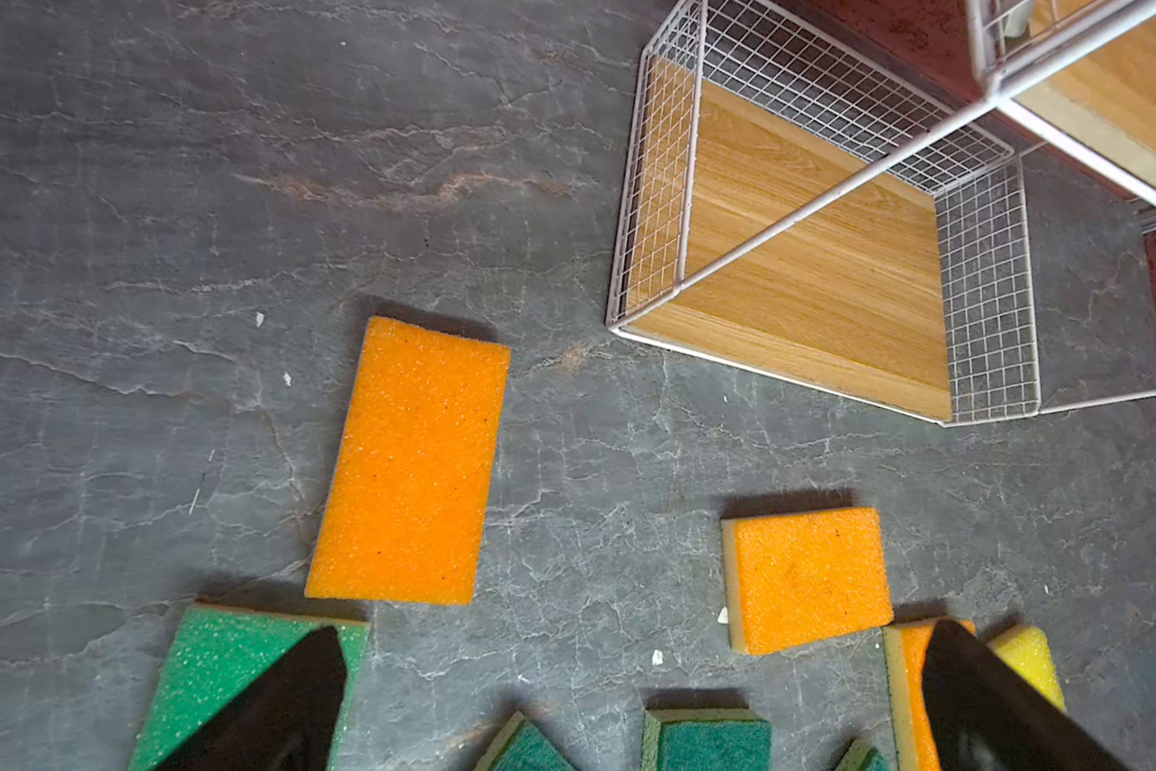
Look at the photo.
[request] At a 0.2 metres opening, is the orange sponge @ (398, 541) too wide for the gripper fingers?
[reply] No.
[request] left or right: which way should the orange sponge @ (398, 541) move to be centred horizontally in the shot?
[reply] Right.
